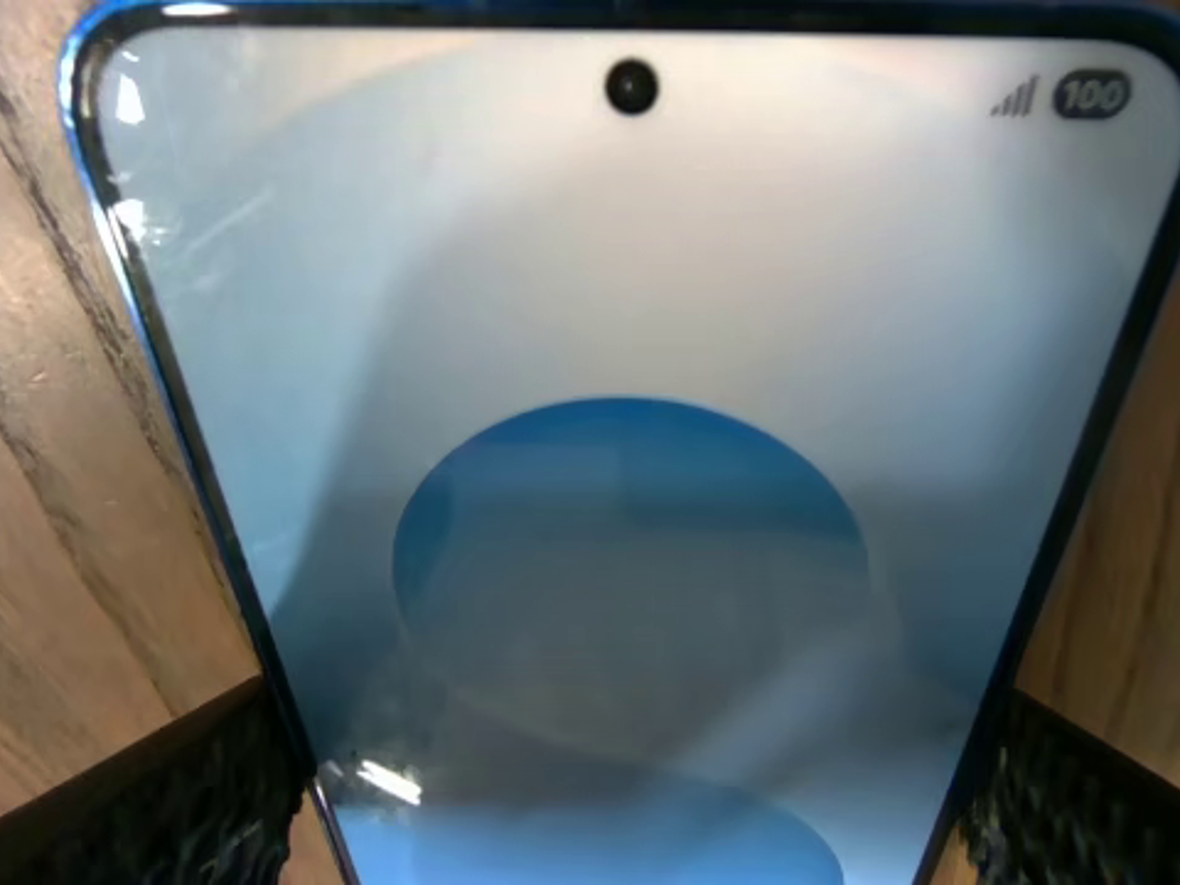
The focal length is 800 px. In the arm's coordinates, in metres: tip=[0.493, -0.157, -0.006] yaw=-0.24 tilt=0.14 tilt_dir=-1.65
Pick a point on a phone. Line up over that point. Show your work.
Phone: at (645, 296)
Going straight down, the gripper lands at: (630, 725)
Gap right in the image ≈ 0.001 m
Gap up in the image ≈ 0.056 m
Image right, in the arm's axes = (cos(yaw), sin(yaw)) = (cos(-0.24), sin(-0.24)) = (0.971, -0.238)
Image up, in the arm's axes = (-sin(yaw), cos(yaw)) = (0.238, 0.971)
Move = gap right · image right + gap up · image up = 0.001 · (0.971, -0.238) + 0.056 · (0.238, 0.971) = (0.014, 0.054) m
New position = tip + move = (0.493, -0.157) + (0.014, 0.054) = (0.507, -0.103) m
Distance to move = √(0.014² + 0.054²) = 0.056 m
Lined up already (within 0.02 m)? 0.056 ≥ 0.02, so no
